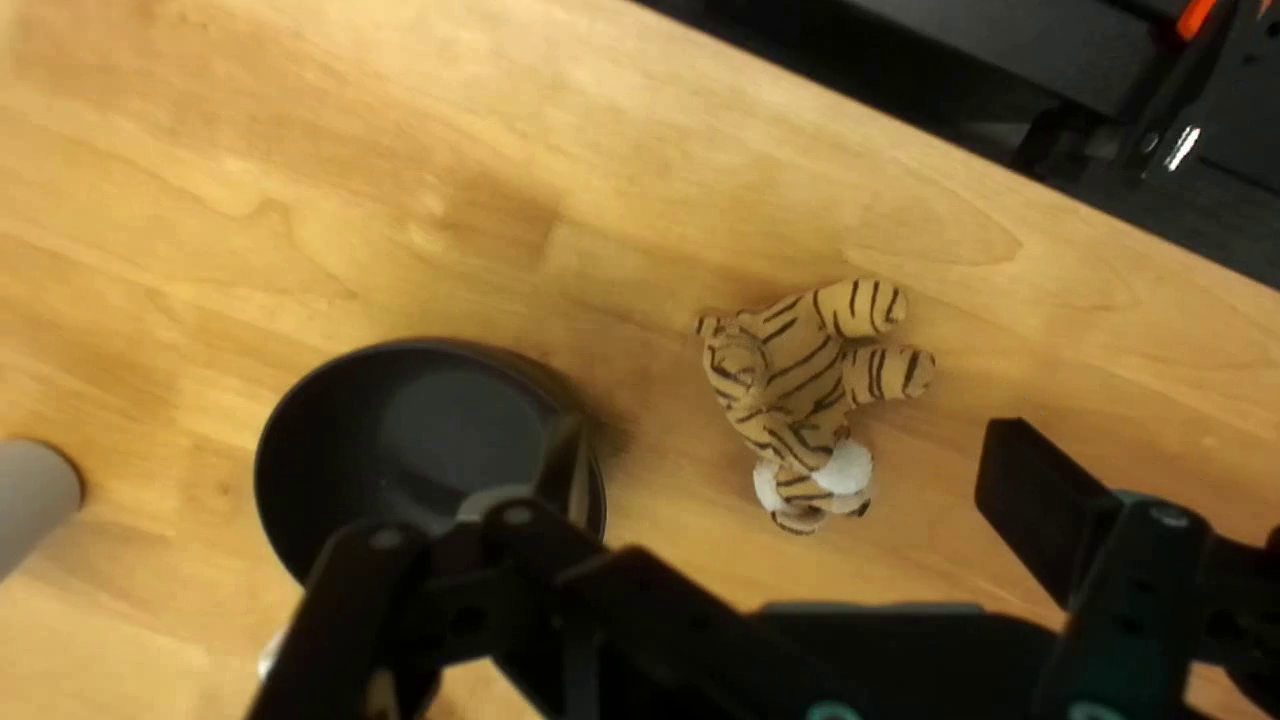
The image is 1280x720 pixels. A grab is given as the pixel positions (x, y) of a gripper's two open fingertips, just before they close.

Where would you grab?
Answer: [[298, 353], [387, 419]]

